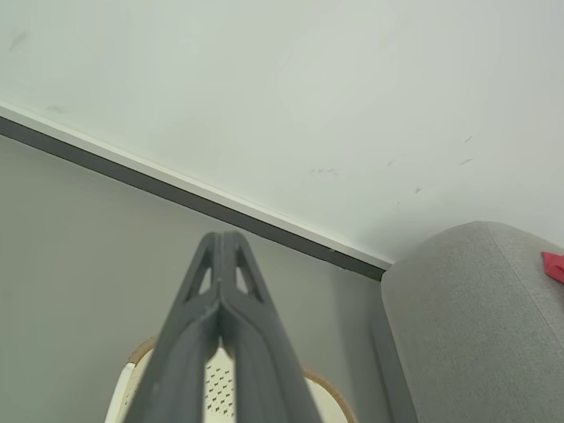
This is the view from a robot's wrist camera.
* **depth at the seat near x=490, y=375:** 21.1 inches.
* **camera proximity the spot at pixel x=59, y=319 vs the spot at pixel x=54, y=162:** The spot at pixel x=59, y=319.
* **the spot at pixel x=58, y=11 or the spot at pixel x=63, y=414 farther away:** The spot at pixel x=58, y=11.
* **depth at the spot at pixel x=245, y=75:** 24.7 inches.
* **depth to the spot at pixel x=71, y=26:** 21.6 inches.
